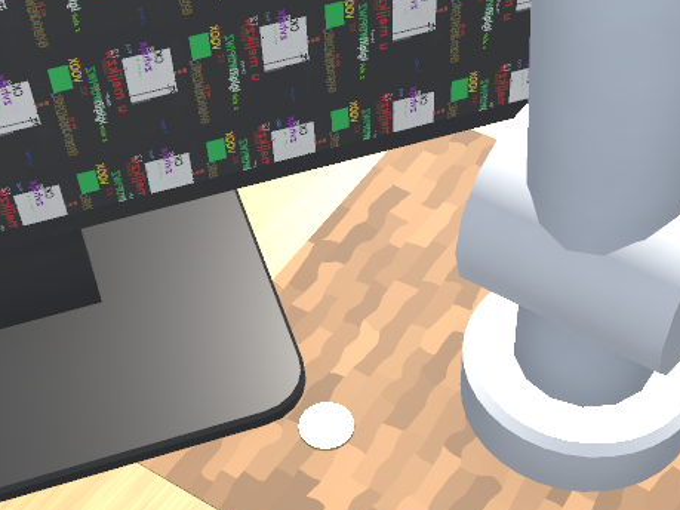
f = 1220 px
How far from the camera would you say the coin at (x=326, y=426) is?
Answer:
The camera sees the coin at (x=326, y=426) at a depth of 55.1 cm.
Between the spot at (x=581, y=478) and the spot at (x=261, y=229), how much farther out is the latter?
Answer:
Depth-wise, the spot at (x=261, y=229) exceeds the spot at (x=581, y=478) by 12.6 cm.
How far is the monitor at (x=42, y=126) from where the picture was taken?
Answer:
The estimated depth of the monitor at (x=42, y=126) from the camera is 49.6 cm.
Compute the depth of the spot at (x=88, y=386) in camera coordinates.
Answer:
The camera is separated from the spot at (x=88, y=386) by 56.1 cm.
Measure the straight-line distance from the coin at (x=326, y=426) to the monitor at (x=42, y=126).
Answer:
In the real scene, the coin at (x=326, y=426) and the monitor at (x=42, y=126) are separated by 18.1 cm, point to point.
